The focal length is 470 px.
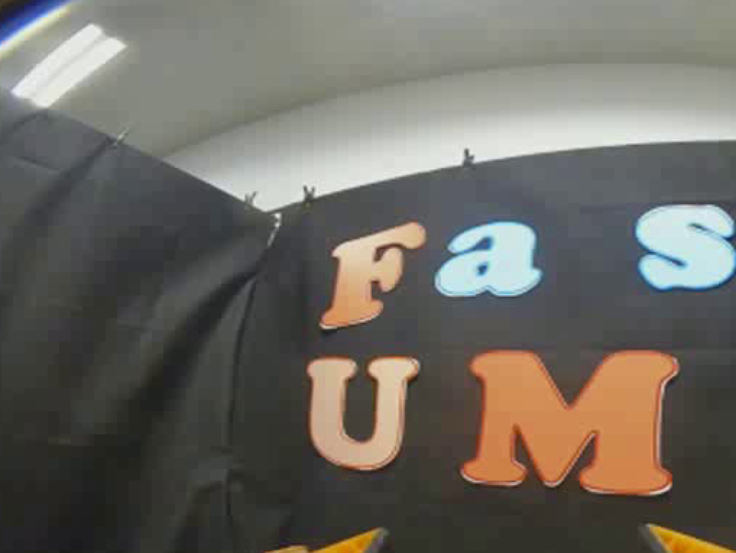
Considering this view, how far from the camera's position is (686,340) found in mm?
574

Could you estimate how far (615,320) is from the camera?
655 millimetres

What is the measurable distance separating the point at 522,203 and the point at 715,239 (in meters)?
0.361

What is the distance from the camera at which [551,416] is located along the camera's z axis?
0.648 m

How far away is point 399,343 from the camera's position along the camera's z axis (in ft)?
2.881

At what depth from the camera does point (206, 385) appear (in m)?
1.067

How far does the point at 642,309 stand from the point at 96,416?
1082 millimetres

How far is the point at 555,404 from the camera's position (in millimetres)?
652

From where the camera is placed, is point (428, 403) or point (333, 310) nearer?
point (428, 403)

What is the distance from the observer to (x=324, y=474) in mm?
866

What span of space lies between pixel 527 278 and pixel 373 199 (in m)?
0.464

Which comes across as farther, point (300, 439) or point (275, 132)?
point (275, 132)

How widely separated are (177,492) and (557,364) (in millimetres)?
896

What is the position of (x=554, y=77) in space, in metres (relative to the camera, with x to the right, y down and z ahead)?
(0.538, -0.779, 1.352)

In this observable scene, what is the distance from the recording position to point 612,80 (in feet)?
4.054

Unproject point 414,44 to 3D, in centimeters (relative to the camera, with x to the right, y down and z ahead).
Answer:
(9.2, -96.3, 151.8)

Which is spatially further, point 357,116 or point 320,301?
point 357,116

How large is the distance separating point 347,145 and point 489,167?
32.55 inches

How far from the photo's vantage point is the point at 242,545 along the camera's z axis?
88.7 centimetres

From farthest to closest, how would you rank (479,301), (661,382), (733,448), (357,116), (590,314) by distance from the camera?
(357,116) → (479,301) → (590,314) → (661,382) → (733,448)

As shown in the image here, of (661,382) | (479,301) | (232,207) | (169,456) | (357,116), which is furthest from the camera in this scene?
(357,116)

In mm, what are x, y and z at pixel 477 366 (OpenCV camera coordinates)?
(182, 172, 760)

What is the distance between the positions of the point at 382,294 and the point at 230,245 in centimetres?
49.3
